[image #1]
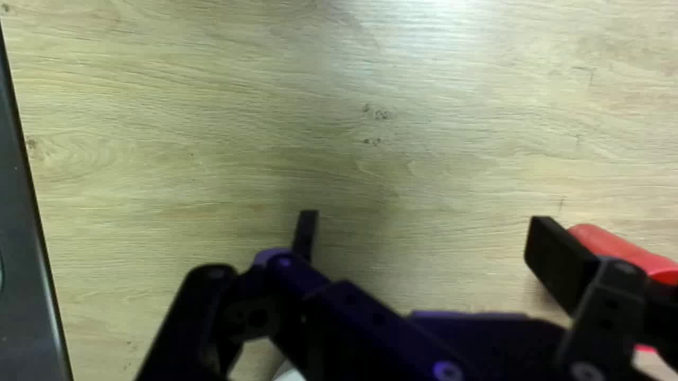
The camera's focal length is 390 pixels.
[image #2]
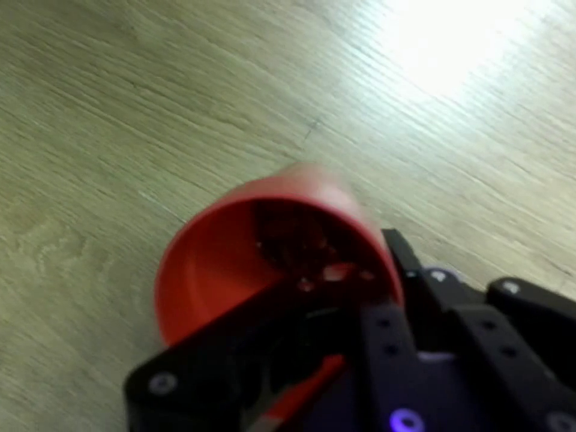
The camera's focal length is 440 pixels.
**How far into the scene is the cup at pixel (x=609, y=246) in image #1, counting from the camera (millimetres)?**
The camera is separated from the cup at pixel (x=609, y=246) in image #1 by 346 mm.

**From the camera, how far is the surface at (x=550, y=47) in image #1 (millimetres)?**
Seen from the camera, the surface at (x=550, y=47) in image #1 lies at a depth of 334 mm.

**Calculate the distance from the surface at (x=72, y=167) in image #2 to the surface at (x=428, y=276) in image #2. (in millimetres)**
From the surface at (x=72, y=167) in image #2 to the surface at (x=428, y=276) in image #2 it is 197 mm.

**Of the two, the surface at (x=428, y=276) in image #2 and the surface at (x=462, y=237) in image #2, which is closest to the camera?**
Between the surface at (x=462, y=237) in image #2 and the surface at (x=428, y=276) in image #2, the nearer to the camera turns out to be the surface at (x=428, y=276) in image #2.

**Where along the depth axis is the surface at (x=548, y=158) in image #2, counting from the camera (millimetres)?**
The distance from the camera to the surface at (x=548, y=158) in image #2 is 222 mm.

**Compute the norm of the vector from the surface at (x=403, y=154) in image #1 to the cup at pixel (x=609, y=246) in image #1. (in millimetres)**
A straight line from the surface at (x=403, y=154) in image #1 to the cup at pixel (x=609, y=246) in image #1 would be 200 mm long.

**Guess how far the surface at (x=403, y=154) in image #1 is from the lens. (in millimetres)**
The photo places the surface at (x=403, y=154) in image #1 at a depth of 364 mm.

